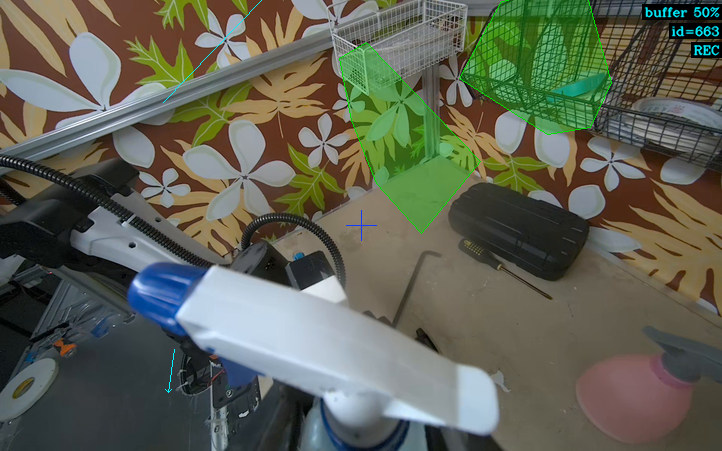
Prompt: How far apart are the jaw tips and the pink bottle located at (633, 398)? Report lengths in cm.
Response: 39.3 cm.

